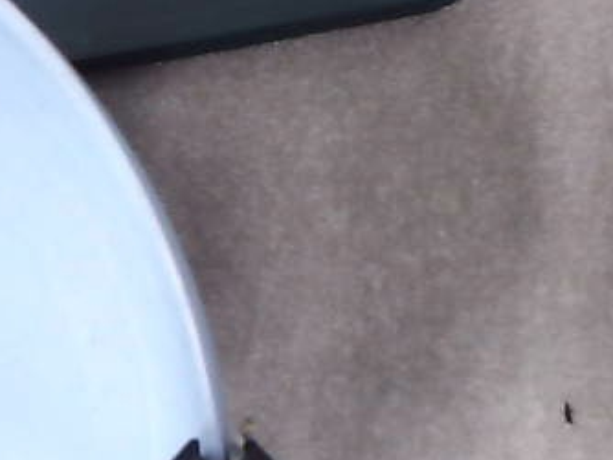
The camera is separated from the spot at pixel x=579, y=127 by 244 mm.
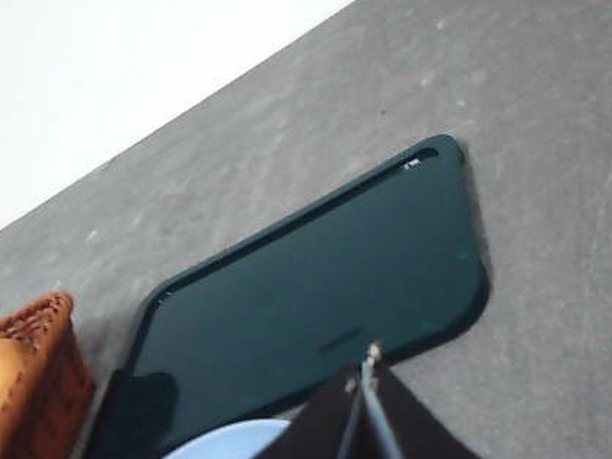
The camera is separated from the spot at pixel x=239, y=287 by 435 mm.
